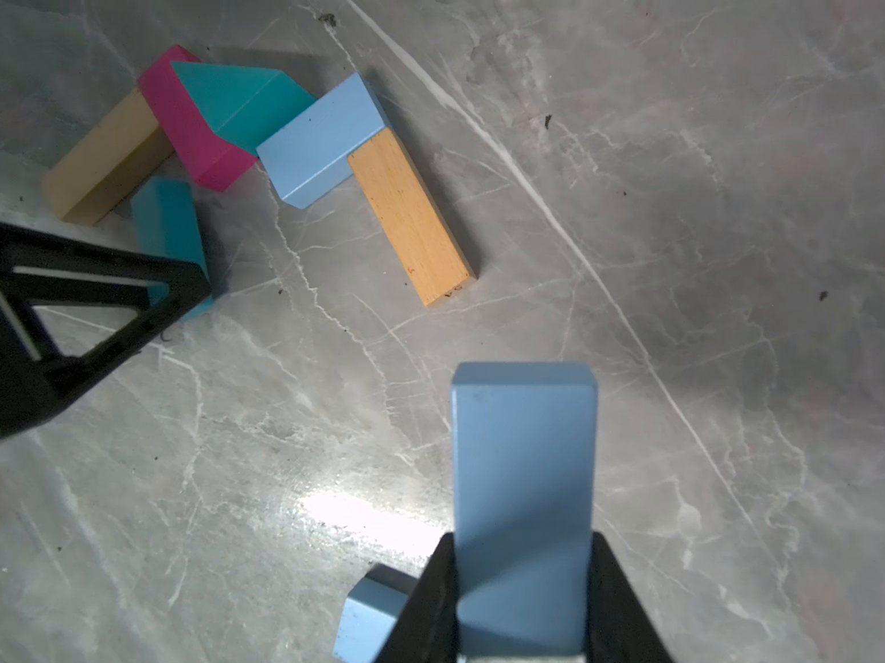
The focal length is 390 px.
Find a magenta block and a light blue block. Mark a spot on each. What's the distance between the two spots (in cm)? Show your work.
Magenta block: at (213, 159), depth ≈ 18.7 cm
Light blue block: at (305, 153), depth ≈ 17.9 cm
Difference in the image plane ≈ 4.9 cm
Depth difference = 18.7 - 17.9 = 0.8 cm
Straight-line distance = √(difference in the image plane² + depth difference²) = √(4.9² + 0.8²) = 5.0 cm
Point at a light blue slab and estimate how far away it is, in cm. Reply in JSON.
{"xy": [374, 603], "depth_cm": 17.7}
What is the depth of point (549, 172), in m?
0.18
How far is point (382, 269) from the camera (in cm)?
18.9
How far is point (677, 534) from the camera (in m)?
0.17
